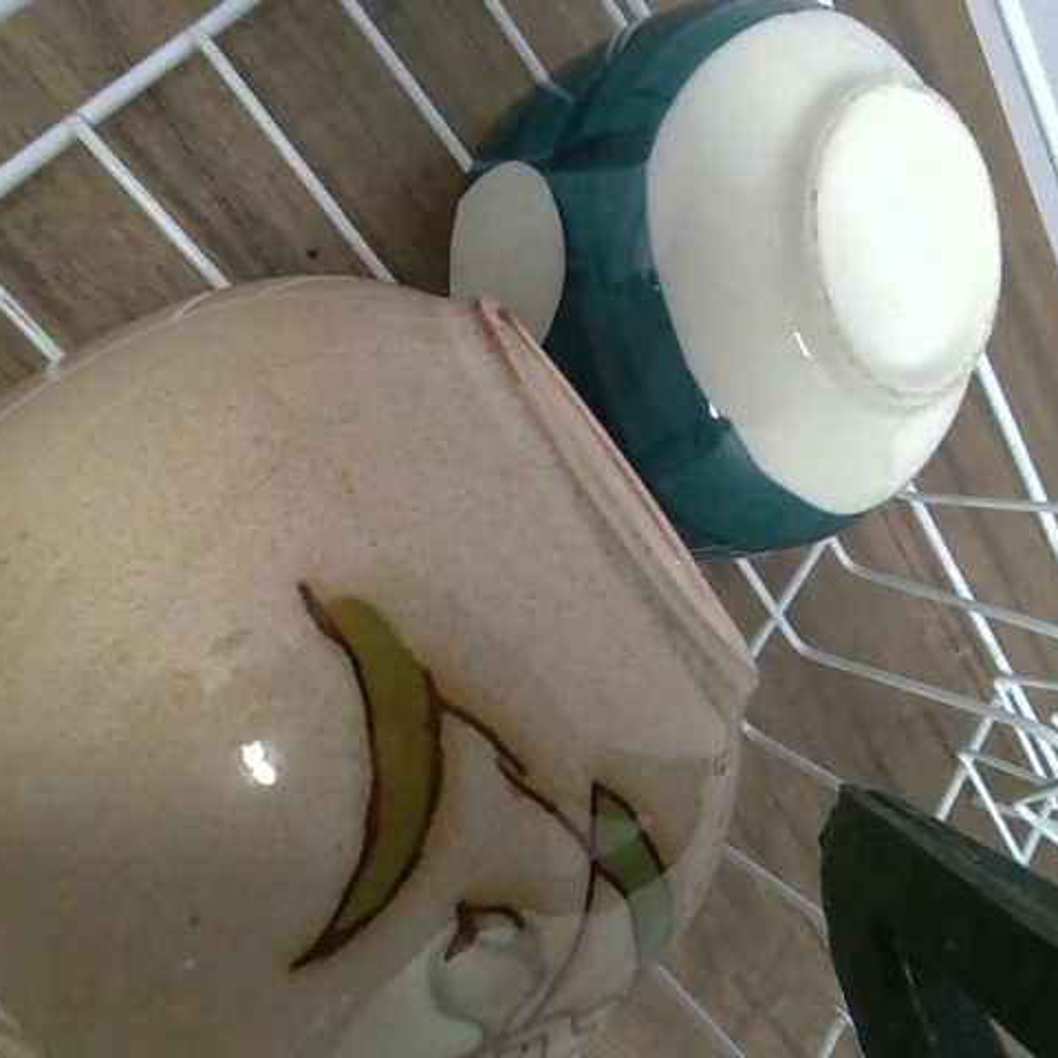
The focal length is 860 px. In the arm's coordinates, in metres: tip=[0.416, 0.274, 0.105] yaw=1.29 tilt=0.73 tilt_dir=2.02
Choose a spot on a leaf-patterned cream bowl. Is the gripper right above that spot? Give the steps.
Leaf-patterned cream bowl: at (307, 682)
Spot straight below the gripper: (422, 839)
Gap right in the image: about -0.023 m
Gap up in the image: about 0.022 m
Image right, in the arm's axes = (cos(yaw), sin(yaw)) = (cos(1.29), sin(1.29)) = (0.277, 0.961)
Image up, in the arm's axes = (-sin(yaw), cos(yaw)) = (-0.961, 0.277)
Move = gap right * image right + gap up * image up = -0.023 * (0.277, 0.961) + 0.022 * (-0.961, 0.277) = (-0.028, -0.016) m
Target = tip + move = (0.416, 0.274) + (-0.028, -0.016) = (0.388, 0.258) m
Length of the move = sqrt((-0.028)^2 + (-0.016)^2) = 0.032 m
Lined up (within 0.02 m)? 0.032 >= 0.02, so no
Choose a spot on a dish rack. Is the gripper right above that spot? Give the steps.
Dish rack: at (1037, 810)
Spot straight below the gripper: (422, 839)
Gap right in the image: about 0.361 m
Gap up in the image: about -0.076 m, ignoring height (the point only appears above the landing spot because of the viewpoint)
Image right, in the arm's axes = (cos(yaw), sin(yaw)) = (cos(1.29), sin(1.29)) = (0.277, 0.961)
Image up, in the arm's axes = (-sin(yaw), cos(yaw)) = (-0.961, 0.277)
Move = gap right * image right + gap up * image up = 0.361 * (0.277, 0.961) + (-0.076) * (-0.961, 0.277) = (0.173, 0.326) m
Target = tip + move = (0.416, 0.274) + (0.173, 0.326) = (0.589, 0.600) m
Length of the move = sqrt(0.173^2 + 0.326^2) = 0.369 m
Lined up (within 0.02 m)? 0.369 >= 0.02, so no
